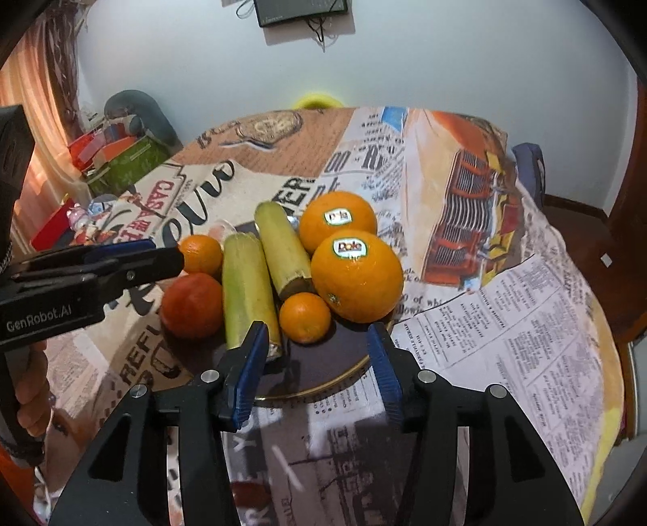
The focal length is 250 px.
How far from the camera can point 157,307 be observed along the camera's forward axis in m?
0.208

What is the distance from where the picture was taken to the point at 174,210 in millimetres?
293

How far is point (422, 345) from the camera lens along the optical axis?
0.502 feet

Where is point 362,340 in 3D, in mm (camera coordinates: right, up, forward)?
(30, -46, 155)

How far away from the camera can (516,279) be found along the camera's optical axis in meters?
0.167

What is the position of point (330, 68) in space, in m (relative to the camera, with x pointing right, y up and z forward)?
(0.067, 0.899, 0.863)

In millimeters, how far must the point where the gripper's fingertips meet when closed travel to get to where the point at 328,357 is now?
31

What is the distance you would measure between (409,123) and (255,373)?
424 mm

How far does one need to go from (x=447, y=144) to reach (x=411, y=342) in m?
0.294

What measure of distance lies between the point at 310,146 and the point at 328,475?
1.390 feet

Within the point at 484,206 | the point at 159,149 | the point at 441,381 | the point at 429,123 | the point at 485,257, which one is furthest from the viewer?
the point at 159,149

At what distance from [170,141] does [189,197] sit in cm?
130.1

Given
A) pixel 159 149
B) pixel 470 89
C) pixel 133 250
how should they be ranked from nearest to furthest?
pixel 133 250, pixel 470 89, pixel 159 149

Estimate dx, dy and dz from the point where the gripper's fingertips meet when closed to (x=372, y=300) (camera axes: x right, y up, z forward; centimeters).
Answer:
(3.1, 1.8, 1.0)

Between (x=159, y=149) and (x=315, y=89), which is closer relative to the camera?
(x=315, y=89)

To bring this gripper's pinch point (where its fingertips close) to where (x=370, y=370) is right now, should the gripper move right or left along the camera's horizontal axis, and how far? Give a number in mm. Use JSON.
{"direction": "right", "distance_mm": 34}

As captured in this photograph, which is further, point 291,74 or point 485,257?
point 291,74

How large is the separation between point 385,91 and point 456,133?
2.750ft

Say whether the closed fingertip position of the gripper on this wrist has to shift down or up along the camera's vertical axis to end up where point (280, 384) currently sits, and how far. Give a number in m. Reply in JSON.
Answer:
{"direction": "down", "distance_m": 0.033}

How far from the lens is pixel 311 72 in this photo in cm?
89.1

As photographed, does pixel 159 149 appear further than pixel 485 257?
Yes

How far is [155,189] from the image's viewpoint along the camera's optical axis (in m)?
0.355

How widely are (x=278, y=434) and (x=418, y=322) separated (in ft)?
0.396

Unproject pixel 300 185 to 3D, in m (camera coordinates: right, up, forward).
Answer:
(-0.021, 0.111, 0.324)

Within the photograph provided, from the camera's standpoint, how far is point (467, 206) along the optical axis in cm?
23.4

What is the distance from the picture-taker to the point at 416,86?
0.839 meters

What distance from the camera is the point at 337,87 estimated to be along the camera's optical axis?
3.046ft
